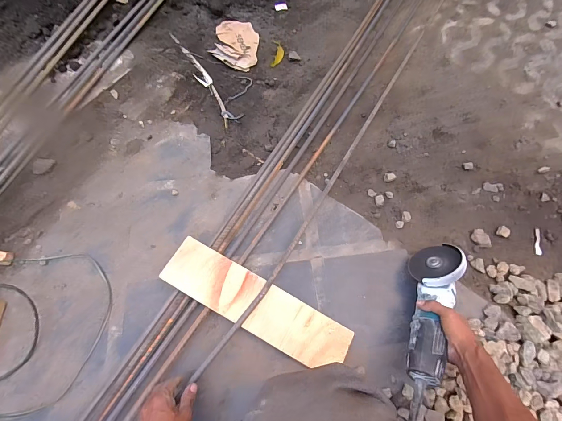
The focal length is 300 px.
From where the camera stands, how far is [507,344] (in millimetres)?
605

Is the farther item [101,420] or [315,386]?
[101,420]

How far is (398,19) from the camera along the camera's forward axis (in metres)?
1.047

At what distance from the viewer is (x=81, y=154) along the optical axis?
2.540ft

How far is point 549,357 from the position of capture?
58.4 cm

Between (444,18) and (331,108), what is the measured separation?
0.586 metres

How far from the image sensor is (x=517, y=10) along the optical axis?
1055 millimetres

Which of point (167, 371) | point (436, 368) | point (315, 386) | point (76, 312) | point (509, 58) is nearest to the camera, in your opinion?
point (315, 386)

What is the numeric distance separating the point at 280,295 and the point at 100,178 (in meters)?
0.550

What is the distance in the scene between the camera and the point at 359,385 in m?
0.276

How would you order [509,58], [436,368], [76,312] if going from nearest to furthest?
[436,368]
[76,312]
[509,58]

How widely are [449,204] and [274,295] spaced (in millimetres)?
522

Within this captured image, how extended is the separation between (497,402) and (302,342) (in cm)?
31.7

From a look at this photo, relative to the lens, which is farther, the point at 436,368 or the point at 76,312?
the point at 76,312

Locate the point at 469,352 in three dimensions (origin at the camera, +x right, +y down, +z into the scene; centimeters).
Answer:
(30.4, 23.0, 48.5)

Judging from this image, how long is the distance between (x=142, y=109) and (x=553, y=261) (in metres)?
1.120

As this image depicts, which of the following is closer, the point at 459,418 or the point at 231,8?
the point at 459,418

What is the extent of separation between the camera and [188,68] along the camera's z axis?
2.882 feet

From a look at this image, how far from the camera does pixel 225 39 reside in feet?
3.219

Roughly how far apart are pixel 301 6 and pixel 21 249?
3.745ft

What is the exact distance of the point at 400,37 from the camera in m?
1.013

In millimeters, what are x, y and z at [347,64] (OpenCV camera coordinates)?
(212, -464, 951)

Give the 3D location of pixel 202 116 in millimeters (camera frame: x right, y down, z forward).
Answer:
(-221, -265, 846)
